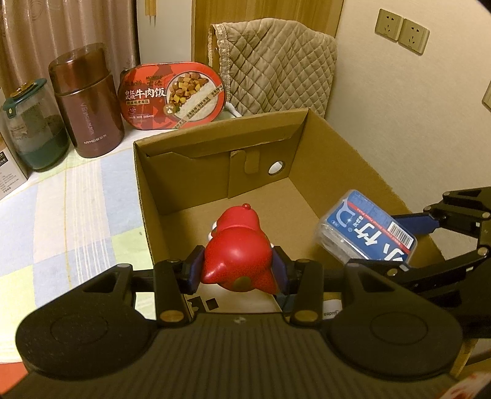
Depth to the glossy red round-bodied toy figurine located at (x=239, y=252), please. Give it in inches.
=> 5.1
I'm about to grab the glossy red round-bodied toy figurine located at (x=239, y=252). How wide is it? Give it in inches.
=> 1.6
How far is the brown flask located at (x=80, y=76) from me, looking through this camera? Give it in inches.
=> 10.2
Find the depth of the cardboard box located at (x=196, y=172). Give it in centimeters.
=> 26.5
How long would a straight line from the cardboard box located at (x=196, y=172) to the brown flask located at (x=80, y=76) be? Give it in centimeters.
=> 25.3
